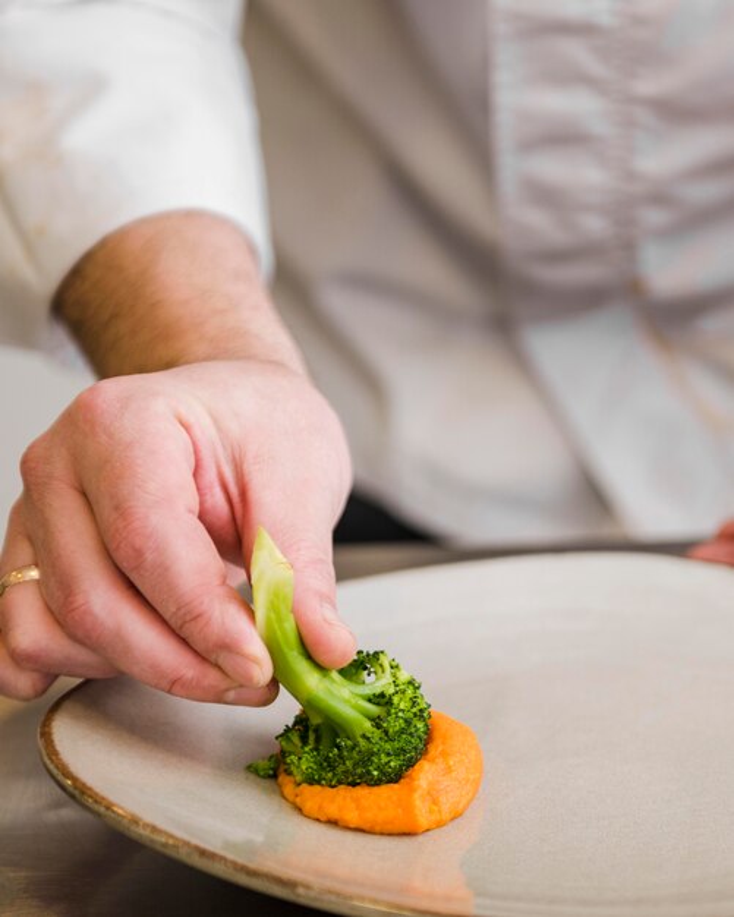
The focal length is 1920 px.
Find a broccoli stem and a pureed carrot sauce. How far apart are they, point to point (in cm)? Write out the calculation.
Broccoli stem: pixel (295, 655), depth ≈ 51.8 cm
Pureed carrot sauce: pixel (406, 796), depth ≈ 50.7 cm
Difference across the image ≈ 4.7 cm
Depth difference = 51.8 − 50.7 = 1.1 cm
Total distance = √(difference across the image² + depth difference²) = √(4.7² + 1.1²) = 4.8 cm
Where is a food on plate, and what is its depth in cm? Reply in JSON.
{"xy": [358, 728], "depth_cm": 52.0}
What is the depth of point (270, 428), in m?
0.58
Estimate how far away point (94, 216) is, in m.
0.71
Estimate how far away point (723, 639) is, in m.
0.63
